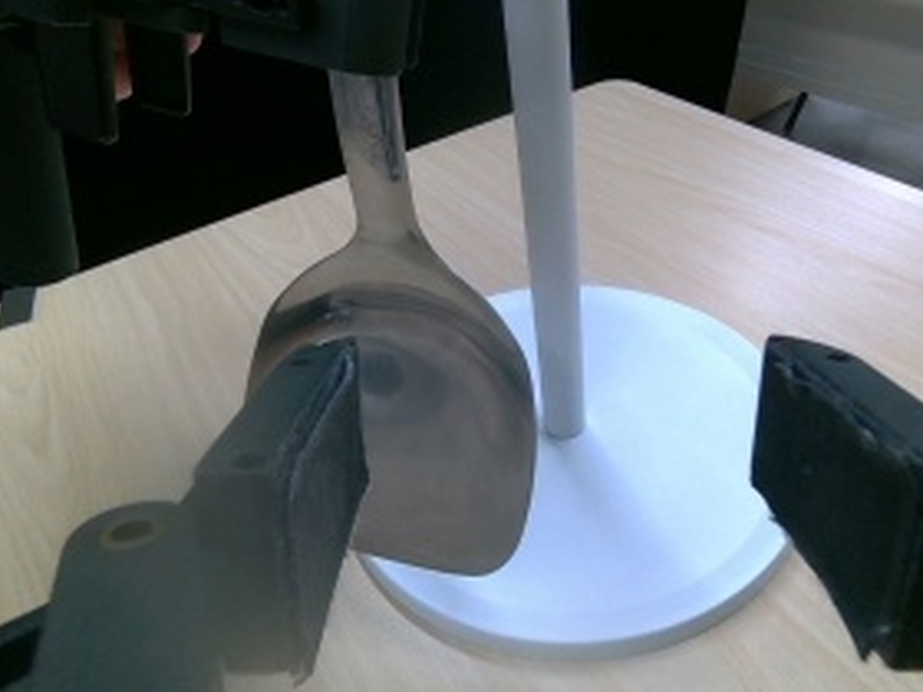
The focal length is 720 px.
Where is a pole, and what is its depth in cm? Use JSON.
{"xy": [542, 199], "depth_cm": 24.2}
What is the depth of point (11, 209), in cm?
20.0
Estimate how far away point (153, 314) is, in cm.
45.0
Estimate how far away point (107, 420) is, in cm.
37.8
